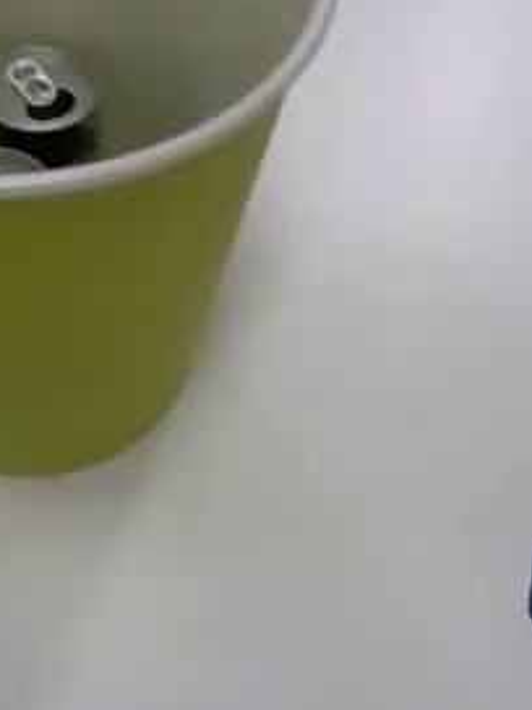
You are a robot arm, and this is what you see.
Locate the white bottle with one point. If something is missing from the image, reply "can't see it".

can't see it

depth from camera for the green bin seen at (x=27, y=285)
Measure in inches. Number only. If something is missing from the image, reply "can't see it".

11.7

